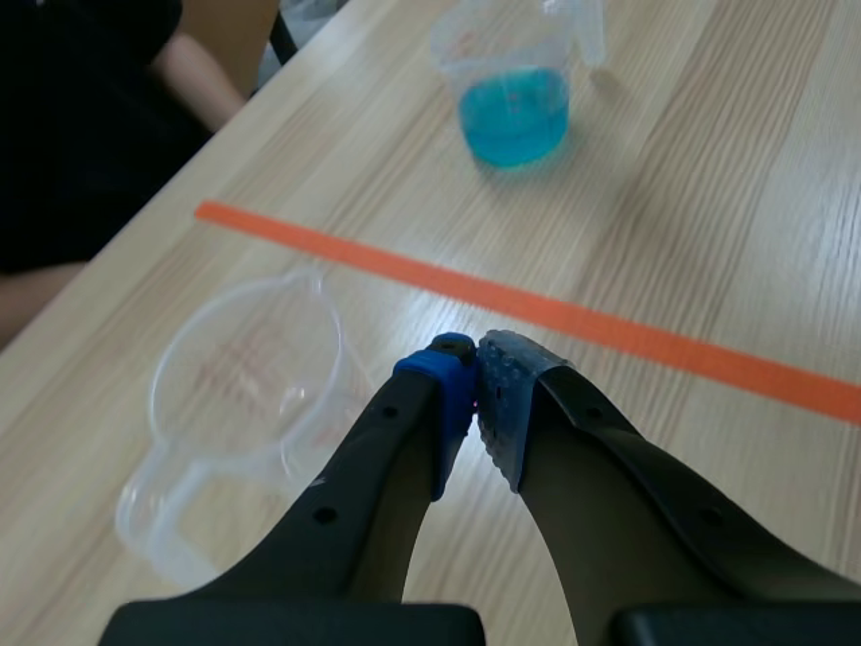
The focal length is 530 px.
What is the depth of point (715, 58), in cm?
38.9
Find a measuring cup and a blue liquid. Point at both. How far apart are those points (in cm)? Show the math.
Measuring cup: pixel (261, 386), depth: about 33.2 cm
Blue liquid: pixel (515, 111), depth: about 33.5 cm
Gap in the image plane: about 23.8 cm
Depth gap = 33.5 - 33.2 = 0.3 cm
Distance = sqrt(gap in the image plane^2 + depth gap^2) = sqrt(23.8^2 + 0.3^2) = 23.8 cm
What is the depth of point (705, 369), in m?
0.264
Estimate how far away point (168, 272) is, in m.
0.421
